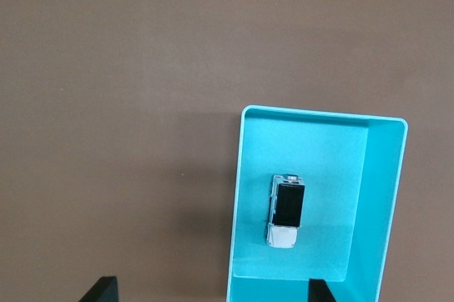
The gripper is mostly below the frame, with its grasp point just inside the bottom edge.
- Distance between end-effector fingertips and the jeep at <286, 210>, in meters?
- I estimate 0.371 m.
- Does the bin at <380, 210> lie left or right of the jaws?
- Right.
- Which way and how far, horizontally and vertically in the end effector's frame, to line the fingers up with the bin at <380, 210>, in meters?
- You'd move 0.241 m right and 0.045 m down.
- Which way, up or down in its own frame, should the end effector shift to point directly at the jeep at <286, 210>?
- It's down.
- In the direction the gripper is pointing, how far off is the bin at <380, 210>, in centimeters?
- The bin at <380, 210>: 33.9 cm.
